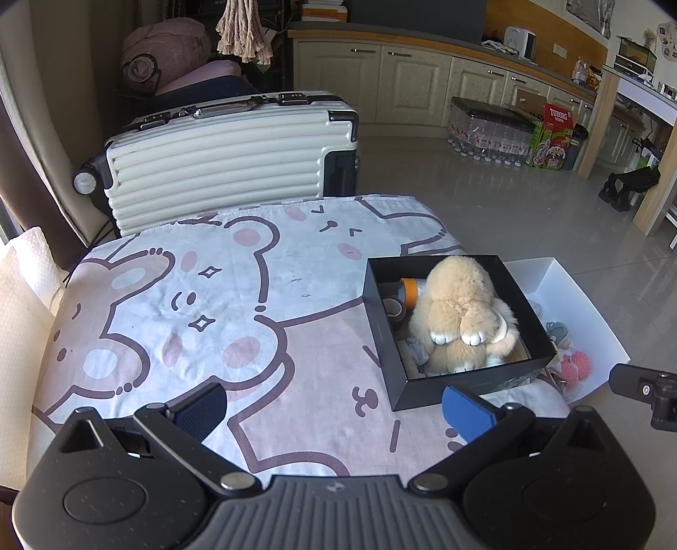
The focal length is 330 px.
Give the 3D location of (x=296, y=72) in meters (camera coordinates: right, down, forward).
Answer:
(-0.165, -0.825, 1.140)

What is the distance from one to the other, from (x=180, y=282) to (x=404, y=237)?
371mm

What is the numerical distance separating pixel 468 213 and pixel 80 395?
1068 millimetres

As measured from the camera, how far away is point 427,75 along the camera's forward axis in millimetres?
1249

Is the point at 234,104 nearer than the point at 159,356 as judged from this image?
No

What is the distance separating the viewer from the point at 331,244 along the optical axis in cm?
53.1

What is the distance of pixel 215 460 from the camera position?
0.207 feet

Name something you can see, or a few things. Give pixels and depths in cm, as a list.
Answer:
- bear-print cloth (230, 296): 43.9 cm
- orange tape roll (408, 292): 40.1 cm

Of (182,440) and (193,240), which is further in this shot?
(193,240)

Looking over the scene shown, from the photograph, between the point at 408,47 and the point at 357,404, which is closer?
the point at 357,404

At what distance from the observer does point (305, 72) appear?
114.6cm

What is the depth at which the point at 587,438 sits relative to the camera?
0.221 ft

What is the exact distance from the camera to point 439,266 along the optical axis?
1.214 ft

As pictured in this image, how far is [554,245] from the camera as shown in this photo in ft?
2.971

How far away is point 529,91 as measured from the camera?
4.457ft

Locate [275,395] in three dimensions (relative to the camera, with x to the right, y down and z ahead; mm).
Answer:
(-68, 130, 335)

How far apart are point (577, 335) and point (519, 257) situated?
1.028 ft

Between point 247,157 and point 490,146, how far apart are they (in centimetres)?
119.7
